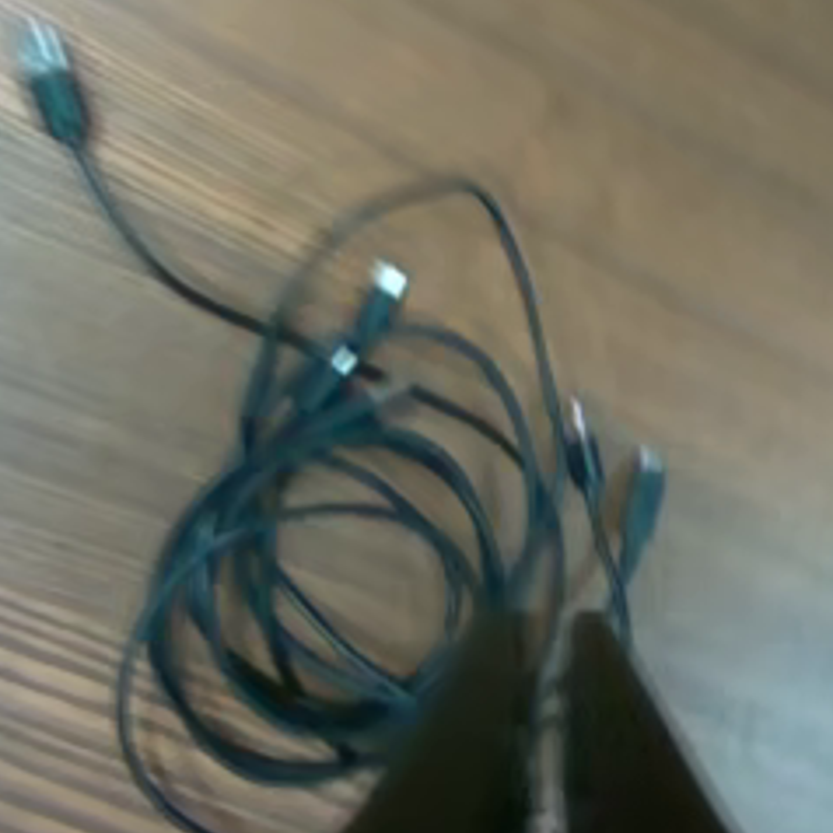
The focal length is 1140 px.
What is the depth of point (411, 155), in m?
0.383
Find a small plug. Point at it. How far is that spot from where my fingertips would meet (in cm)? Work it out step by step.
Where the fingertips would meet: pixel (547, 667), depth ≈ 9.5 cm
Small plug: pixel (47, 64), depth ≈ 34.0 cm
Forward = object depth - fingertip depth = 34.0 - 9.5 = 24.5 cm
Right of the fingertips ≈ -15.3 cm
Down from the fingertips ≈ -9.4 cm
Total distance = sqrt(forward^2 + right^2 + down^2) = sqrt(24.5^2 + (-15.3)^2 + (-9.4)^2) = 30.4 cm
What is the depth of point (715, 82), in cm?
43.0
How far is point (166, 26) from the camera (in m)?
0.356
